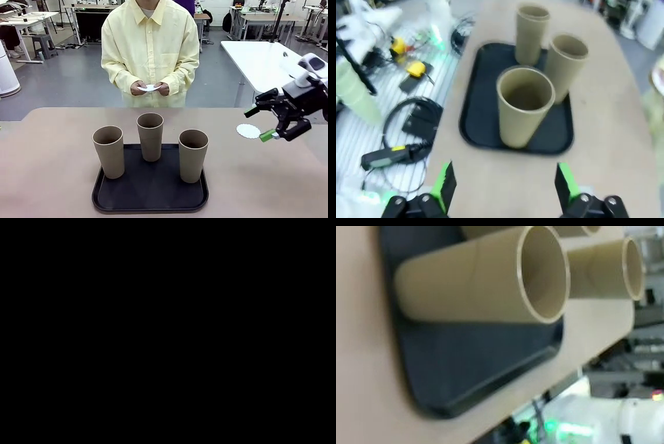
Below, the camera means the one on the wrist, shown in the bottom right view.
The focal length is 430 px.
Q1. Before I do anything, I need to know how wide the cups at x=495, y=275 is. Report lengths in mm.
A1. 75 millimeters

